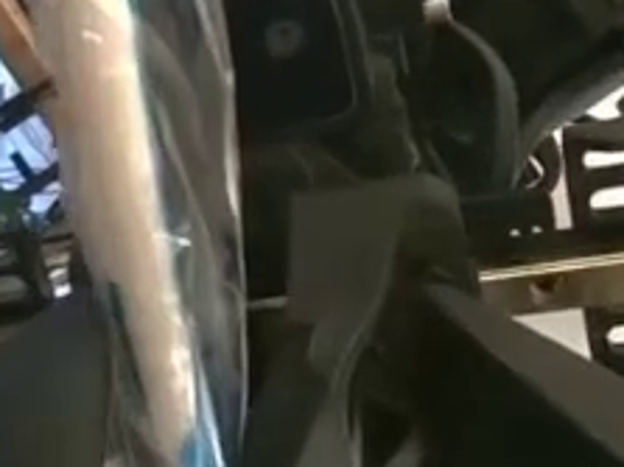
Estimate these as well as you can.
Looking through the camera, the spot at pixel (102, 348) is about 9.1 cm away.
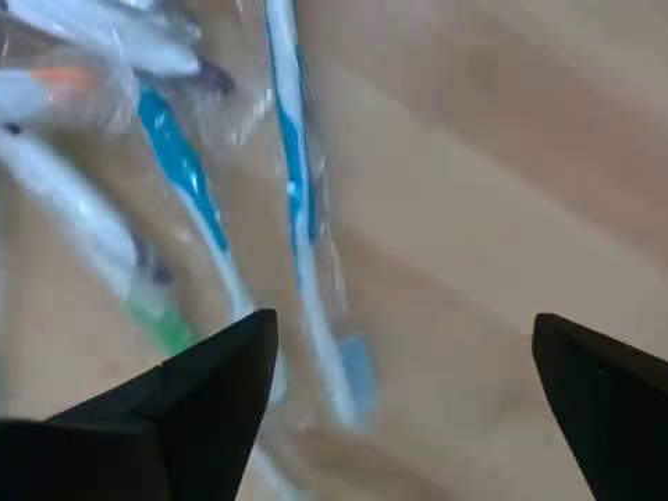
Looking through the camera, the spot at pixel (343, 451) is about 17.2 cm away.
